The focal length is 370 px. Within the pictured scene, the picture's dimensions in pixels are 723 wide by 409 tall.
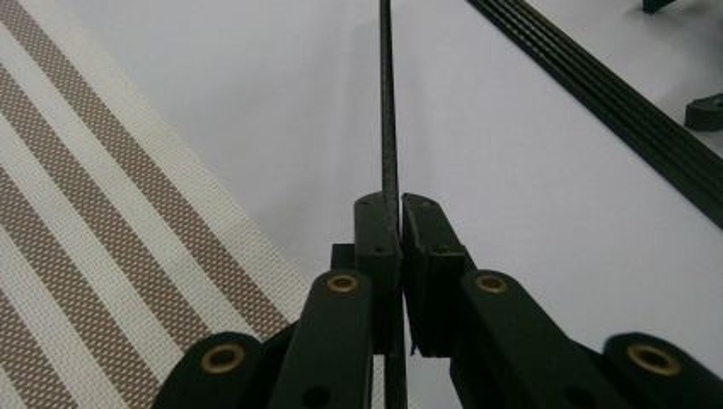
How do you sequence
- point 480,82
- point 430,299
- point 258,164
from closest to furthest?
point 430,299, point 258,164, point 480,82

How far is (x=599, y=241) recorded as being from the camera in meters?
0.17

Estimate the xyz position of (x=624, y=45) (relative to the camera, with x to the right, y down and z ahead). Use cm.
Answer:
(15.2, -9.3, 21.3)

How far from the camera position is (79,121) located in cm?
15.9

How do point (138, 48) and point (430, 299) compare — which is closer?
point (430, 299)

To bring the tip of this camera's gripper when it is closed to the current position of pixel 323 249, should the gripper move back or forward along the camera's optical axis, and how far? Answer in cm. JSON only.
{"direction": "forward", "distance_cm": 3.7}

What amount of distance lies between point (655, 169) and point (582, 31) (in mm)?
90

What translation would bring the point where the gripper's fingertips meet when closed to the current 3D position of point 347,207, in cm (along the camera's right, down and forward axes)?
(-1.6, -0.6, 4.5)

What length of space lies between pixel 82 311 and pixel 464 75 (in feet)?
0.64

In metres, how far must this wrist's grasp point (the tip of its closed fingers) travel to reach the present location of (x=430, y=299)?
0.04

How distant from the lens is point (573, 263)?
160 millimetres

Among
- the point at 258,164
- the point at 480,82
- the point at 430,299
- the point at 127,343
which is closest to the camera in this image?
the point at 430,299

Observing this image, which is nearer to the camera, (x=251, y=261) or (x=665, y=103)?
(x=251, y=261)

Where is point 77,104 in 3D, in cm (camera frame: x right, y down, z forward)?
(-12.6, -4.4, 16.2)

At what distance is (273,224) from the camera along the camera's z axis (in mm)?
152

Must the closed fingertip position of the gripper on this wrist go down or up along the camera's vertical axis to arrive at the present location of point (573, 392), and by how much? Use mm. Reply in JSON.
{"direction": "down", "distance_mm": 17}

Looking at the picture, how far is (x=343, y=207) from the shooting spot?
0.519ft

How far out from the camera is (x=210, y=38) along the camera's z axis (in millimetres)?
182

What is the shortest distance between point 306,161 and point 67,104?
0.355 ft

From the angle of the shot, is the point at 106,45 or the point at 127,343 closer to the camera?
the point at 127,343

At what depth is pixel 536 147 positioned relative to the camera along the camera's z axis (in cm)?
18.0

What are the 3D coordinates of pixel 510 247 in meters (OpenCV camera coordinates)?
(0.064, 0.019, 0.159)

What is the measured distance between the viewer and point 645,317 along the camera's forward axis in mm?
154

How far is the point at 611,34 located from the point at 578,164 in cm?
9.6

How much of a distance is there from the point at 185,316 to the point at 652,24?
29.6 cm

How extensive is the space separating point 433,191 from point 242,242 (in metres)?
0.08

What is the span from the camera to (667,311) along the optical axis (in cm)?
15.6
